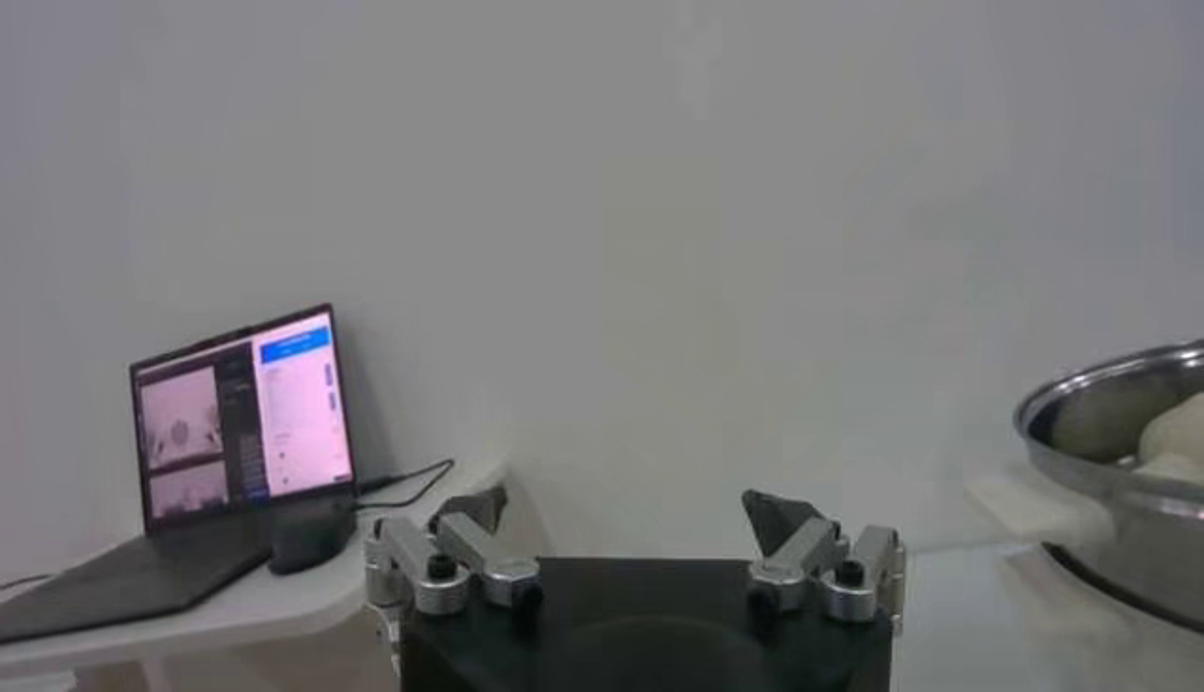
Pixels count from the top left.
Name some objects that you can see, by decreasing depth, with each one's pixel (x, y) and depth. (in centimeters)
- black laptop: [245, 429], 81.4 cm
- black computer mouse: [313, 538], 57.2 cm
- silver metal pot: [1084, 429], 44.5 cm

